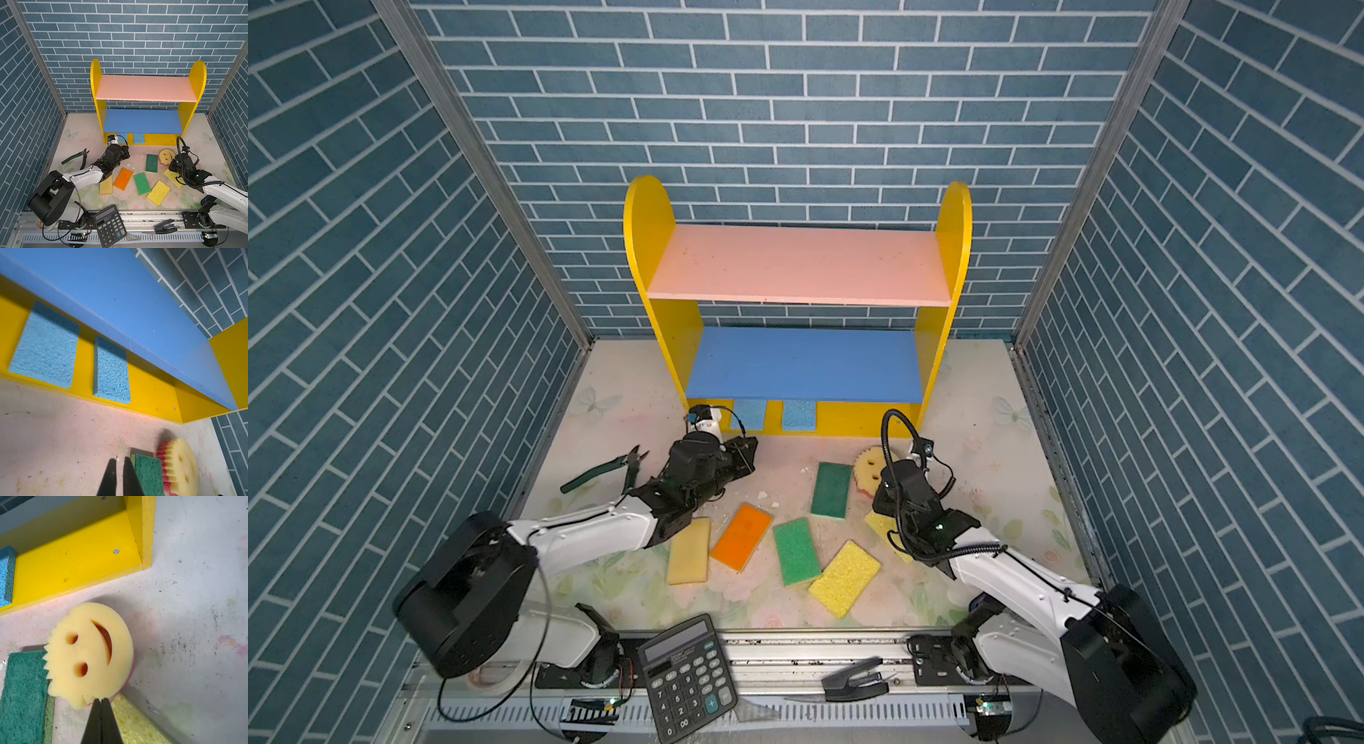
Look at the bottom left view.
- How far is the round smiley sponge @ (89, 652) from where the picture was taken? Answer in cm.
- approx. 14.3 centimeters
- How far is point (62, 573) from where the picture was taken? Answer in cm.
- approx. 21.9 centimeters
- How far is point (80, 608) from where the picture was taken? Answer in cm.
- approx. 16.2 centimeters
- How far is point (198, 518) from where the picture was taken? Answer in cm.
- approx. 23.3 centimeters
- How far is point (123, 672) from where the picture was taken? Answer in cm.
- approx. 13.2 centimeters
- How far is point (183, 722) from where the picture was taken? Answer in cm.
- approx. 14.6 centimeters
